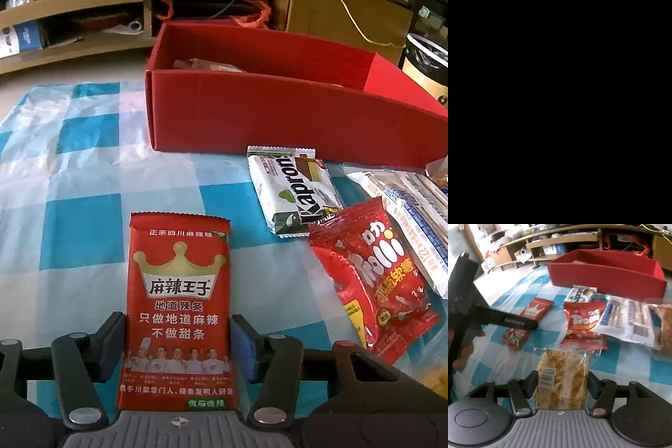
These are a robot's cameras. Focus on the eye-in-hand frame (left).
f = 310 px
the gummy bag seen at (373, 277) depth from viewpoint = 17.7 cm
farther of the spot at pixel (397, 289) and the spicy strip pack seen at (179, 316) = The spot at pixel (397, 289)
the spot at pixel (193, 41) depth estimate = 32.8 cm
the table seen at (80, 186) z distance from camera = 20.9 cm
